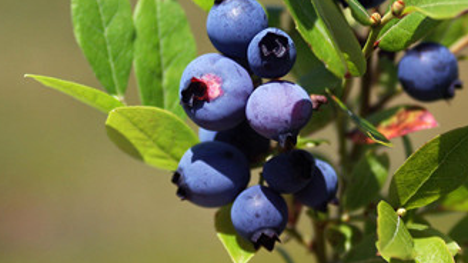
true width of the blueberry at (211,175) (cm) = 1
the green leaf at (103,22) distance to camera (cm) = 15
